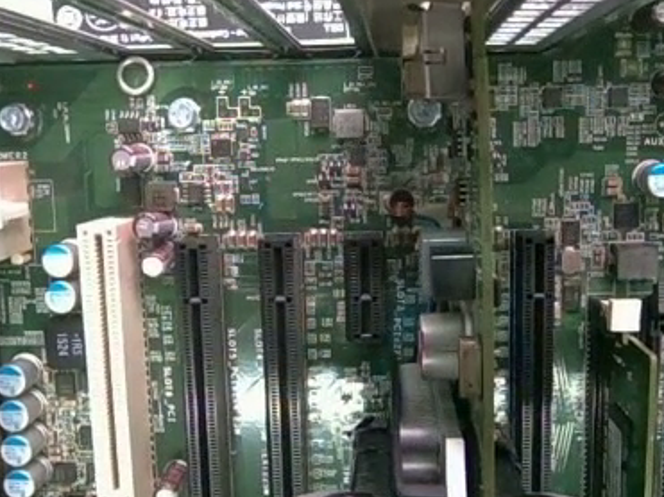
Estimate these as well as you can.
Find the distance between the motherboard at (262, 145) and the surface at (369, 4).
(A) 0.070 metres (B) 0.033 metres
A
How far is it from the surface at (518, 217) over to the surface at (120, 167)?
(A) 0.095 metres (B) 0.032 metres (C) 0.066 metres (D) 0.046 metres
A
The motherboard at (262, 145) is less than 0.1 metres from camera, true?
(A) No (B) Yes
A
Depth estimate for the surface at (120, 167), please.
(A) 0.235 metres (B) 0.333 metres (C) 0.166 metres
C
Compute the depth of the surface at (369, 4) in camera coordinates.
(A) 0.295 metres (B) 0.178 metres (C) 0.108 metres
C
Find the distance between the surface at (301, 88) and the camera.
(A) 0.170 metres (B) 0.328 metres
A
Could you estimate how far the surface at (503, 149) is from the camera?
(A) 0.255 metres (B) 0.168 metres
B
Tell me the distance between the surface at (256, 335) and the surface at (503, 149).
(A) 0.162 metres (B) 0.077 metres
B
